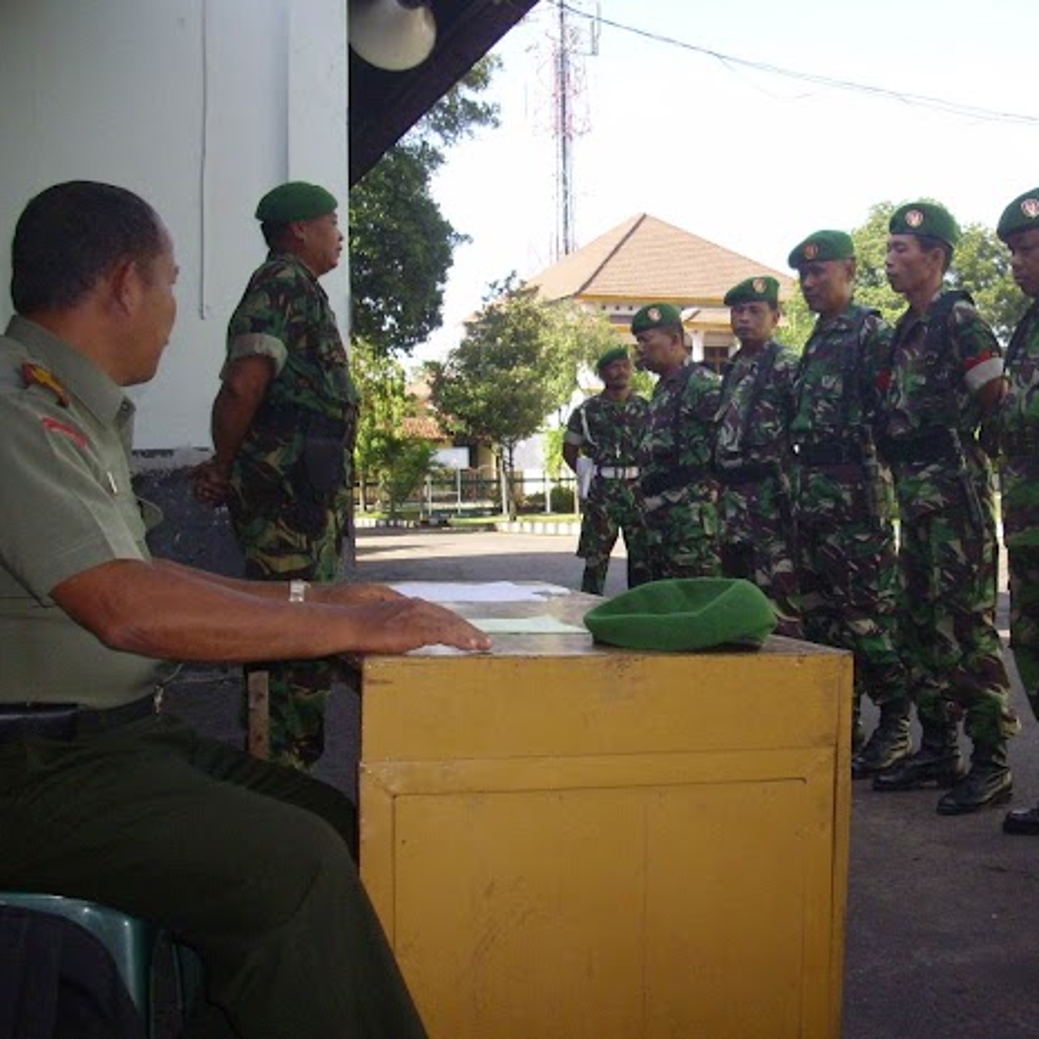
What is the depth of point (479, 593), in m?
2.947
